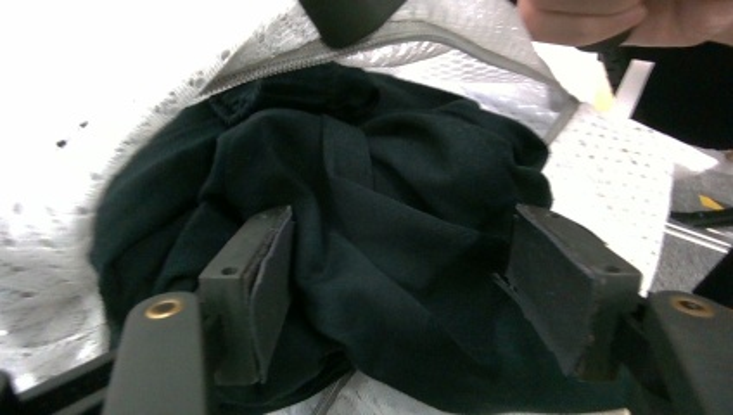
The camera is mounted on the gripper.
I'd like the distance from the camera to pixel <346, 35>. Around 8.3 cm.
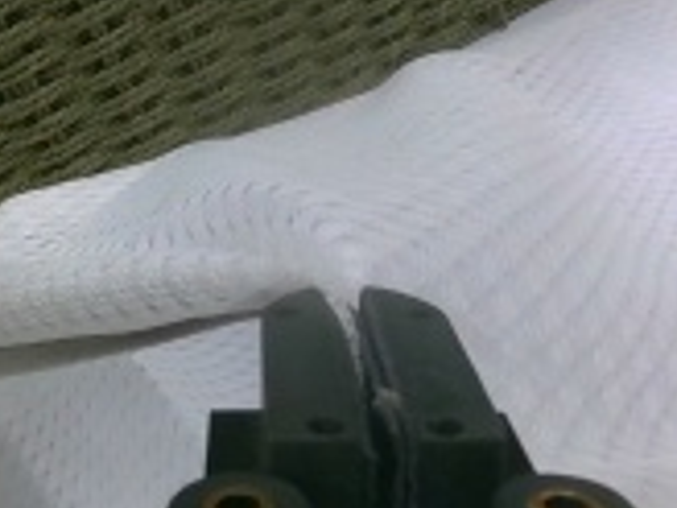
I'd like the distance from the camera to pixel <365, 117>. Around 33.1 cm.
